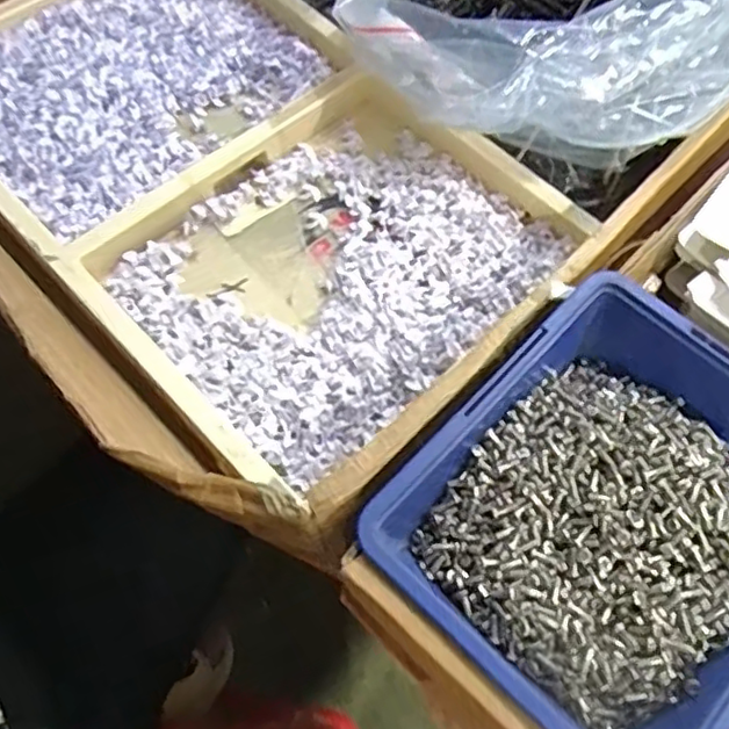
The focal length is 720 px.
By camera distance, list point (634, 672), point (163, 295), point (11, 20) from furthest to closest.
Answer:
point (11, 20)
point (163, 295)
point (634, 672)

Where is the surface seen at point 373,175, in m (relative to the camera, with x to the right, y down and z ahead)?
(0.005, -0.095, 0.359)

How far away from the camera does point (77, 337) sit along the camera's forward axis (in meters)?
0.32

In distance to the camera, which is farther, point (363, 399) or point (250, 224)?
point (250, 224)

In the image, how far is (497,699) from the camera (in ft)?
0.70

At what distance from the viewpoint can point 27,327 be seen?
0.982ft

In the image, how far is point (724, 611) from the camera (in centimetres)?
22.0

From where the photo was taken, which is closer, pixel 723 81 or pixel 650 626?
pixel 650 626

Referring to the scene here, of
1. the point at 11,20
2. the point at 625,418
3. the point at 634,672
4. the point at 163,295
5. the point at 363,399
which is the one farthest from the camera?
the point at 11,20

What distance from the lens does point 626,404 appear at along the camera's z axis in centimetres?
26.0

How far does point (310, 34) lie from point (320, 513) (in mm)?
270

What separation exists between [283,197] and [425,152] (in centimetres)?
7.6

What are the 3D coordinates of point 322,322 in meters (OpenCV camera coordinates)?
(-0.018, -0.019, 0.317)

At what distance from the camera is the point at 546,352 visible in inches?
10.21

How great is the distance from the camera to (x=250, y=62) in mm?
383

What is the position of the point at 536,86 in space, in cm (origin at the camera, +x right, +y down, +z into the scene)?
(7.1, -11.4, 28.8)

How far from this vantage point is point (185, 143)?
365 millimetres

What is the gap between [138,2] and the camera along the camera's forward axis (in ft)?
1.29

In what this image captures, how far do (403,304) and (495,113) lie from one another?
0.09 m

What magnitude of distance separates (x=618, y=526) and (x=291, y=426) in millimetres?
132

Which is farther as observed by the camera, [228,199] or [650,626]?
[228,199]

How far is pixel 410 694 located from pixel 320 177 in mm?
768

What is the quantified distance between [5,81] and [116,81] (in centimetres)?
5.7
